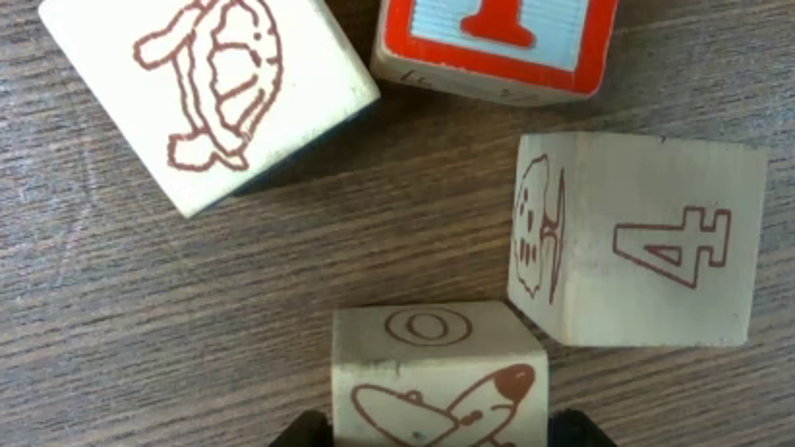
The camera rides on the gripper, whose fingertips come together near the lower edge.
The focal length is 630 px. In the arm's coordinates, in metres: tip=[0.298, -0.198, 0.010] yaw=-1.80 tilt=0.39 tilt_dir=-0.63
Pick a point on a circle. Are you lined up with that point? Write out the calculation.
Circle: at (422, 326)
Going straight down, the gripper lands at: (443, 444)
Error right in the image ≈ -0.002 m
Error up in the image ≈ 0.016 m
Image right, in the arm's axes = (cos(yaw), sin(yaw)) = (cos(-1.80), sin(-1.80)) = (-0.227, -0.974)
Image up, in the arm's axes = (-sin(yaw), cos(yaw)) = (0.974, -0.227)
Move = error right · image right + error up · image up = -0.002 · (-0.227, -0.974) + 0.016 · (0.974, -0.227) = (0.016, -0.002) m
Target = tip + move = (0.298, -0.198) + (0.016, -0.002) = (0.314, -0.200) m
Distance to move = √(0.016² + (-0.002)²) = 0.016 m
Lined up (within 0.02 m)? 0.016 < 0.02, so yes
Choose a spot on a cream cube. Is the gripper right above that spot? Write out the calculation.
Cream cube: at (637, 204)
Going straight down, the gripper lands at: (443, 444)
Error right in the image ≈ 0.026 m
Error up in the image ≈ 0.037 m
Image right, in the arm's axes = (cos(yaw), sin(yaw)) = (cos(-1.80), sin(-1.80)) = (-0.227, -0.974)
Image up, in the arm's axes = (-sin(yaw), cos(yaw)) = (0.974, -0.227)
Move = error right · image right + error up · image up = 0.026 · (-0.227, -0.974) + 0.037 · (0.974, -0.227) = (0.030, -0.034) m
Target = tip + move = (0.298, -0.198) + (0.030, -0.034) = (0.328, -0.232) m
Distance to move = √(0.030² + (-0.034)²) = 0.045 m
Lined up (within 0.02 m)? 0.045 ≥ 0.02, so no
